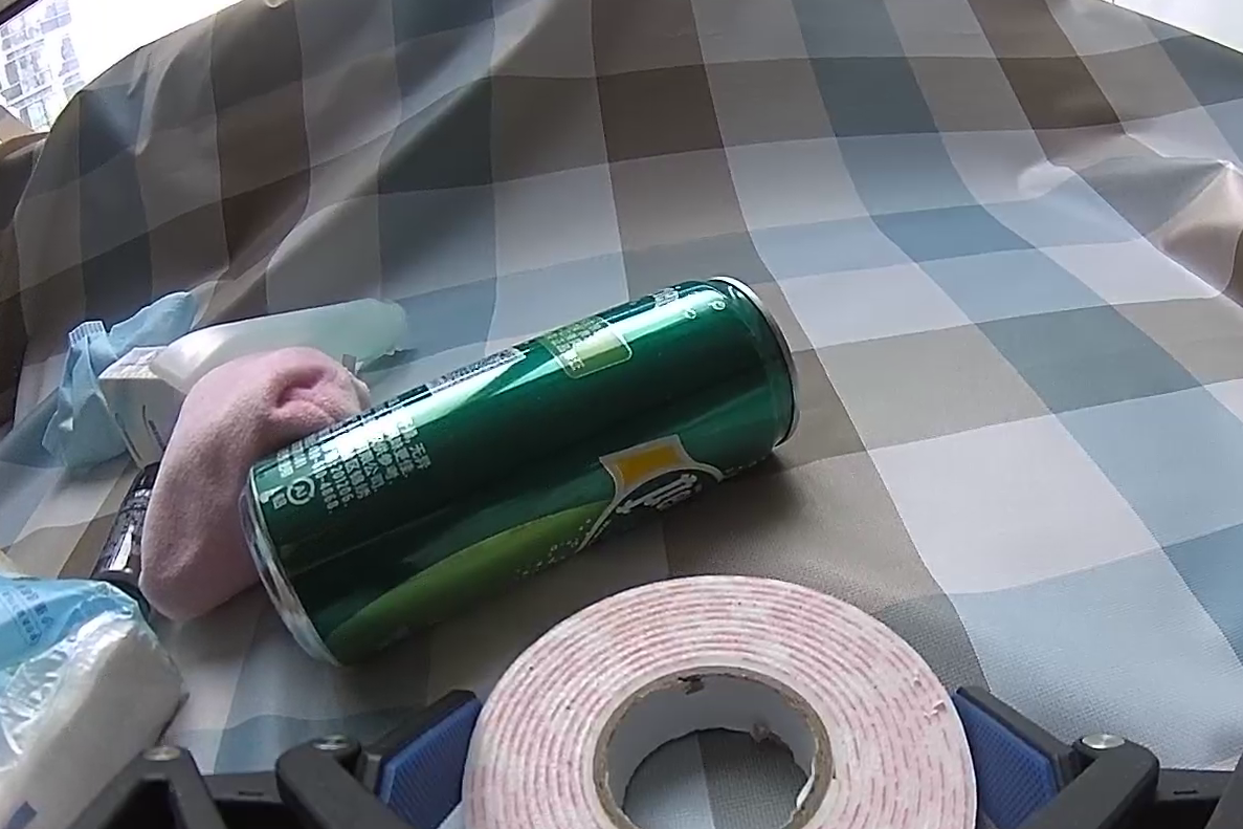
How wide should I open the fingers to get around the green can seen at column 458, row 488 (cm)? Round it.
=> 5 cm
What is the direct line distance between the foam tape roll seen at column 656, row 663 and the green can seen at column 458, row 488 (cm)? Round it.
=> 6 cm
